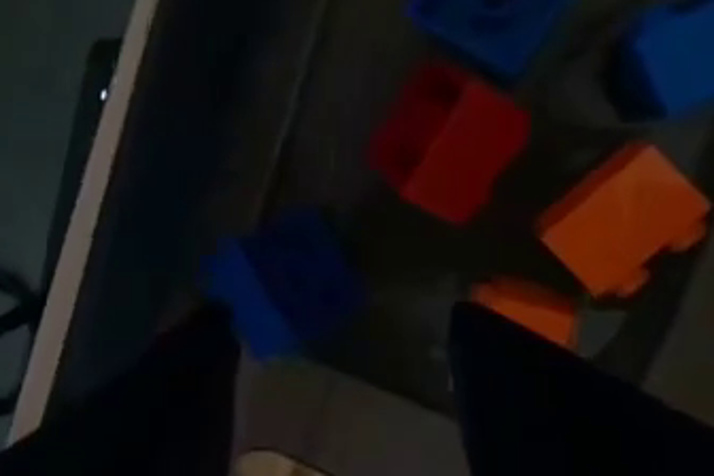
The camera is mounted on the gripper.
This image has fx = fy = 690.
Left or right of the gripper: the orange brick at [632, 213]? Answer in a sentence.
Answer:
Relative to the gripper, the orange brick at [632, 213] is on the right.
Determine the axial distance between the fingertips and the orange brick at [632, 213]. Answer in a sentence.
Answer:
Along the gripper's pointing direction, the orange brick at [632, 213] lies ahead of the fingertips by 0.046 meters.
